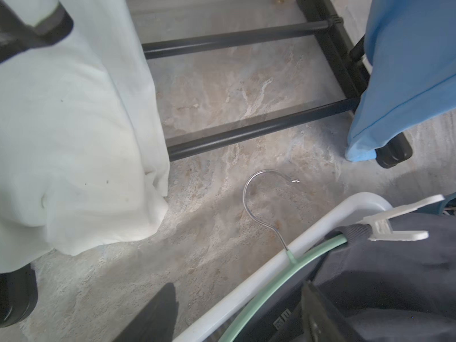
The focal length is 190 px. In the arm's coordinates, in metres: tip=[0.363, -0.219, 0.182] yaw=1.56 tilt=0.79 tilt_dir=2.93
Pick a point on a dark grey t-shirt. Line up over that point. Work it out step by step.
Dark grey t-shirt: at (418, 281)
Where the gripper would land: (215, 260)
Offset right in the picture ≈ 0.182 m
Offset up in the picture ≈ -0.012 m
Picture right, in the arm's axes = (cos(yaw), sin(yaw)) = (cos(1.56), sin(1.56)) = (0.011, 1.000)
Picture up, in the arm's axes = (-sin(yaw), cos(yaw)) = (-1.000, 0.011)
Move = offset right × picture right + offset up × picture up = 0.182 × (0.011, 1.000) + (-0.012) × (-1.000, 0.011) = (0.014, 0.182) m
Goal = tip + move = (0.363, -0.219) + (0.014, 0.182) = (0.377, -0.037) m
Length of the move = √(0.014² + 0.182²) = 0.183 m
Already lined up (within 0.02 m)? 0.183 ≥ 0.02, so no
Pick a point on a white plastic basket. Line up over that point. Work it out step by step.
White plastic basket: at (359, 201)
Where the gripper would land: (215, 260)
Offset right in the picture ≈ 0.136 m
Offset up in the picture ≈ 0.057 m
Picture right, in the arm's axes = (cos(yaw), sin(yaw)) = (cos(1.56), sin(1.56)) = (0.011, 1.000)
Picture up, in the arm's axes = (-sin(yaw), cos(yaw)) = (-1.000, 0.011)
Move = offset right × picture right + offset up × picture up = 0.136 × (0.011, 1.000) + 0.057 × (-1.000, 0.011) = (-0.056, 0.137) m
Goal = tip + move = (0.363, -0.219) + (-0.056, 0.137) = (0.307, -0.082) m
Length of the move = √((-0.056)² + 0.137²) = 0.148 m
Already lined up (within 0.02 m)? 0.148 ≥ 0.02, so no
